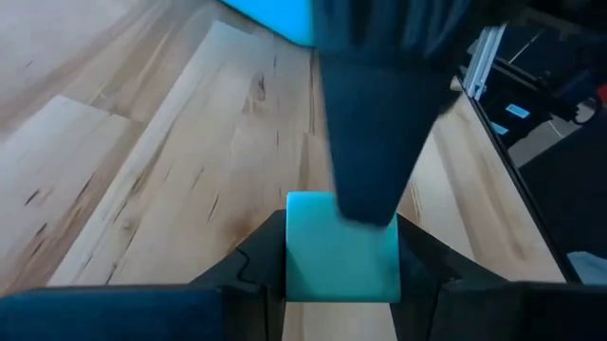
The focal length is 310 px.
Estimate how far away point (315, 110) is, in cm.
23.9
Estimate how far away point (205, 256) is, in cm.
13.4
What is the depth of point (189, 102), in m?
0.188
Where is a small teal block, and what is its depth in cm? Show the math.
Pixel: (342, 252)
Edge pixels: (286, 247), (397, 247)
Span in the image = 397 - 286 = 111 px
Actual span ~ 3.0 cm
Depth = focal length * actual span / span in the image = 310 * 3.0 / 111 = 8.4 cm
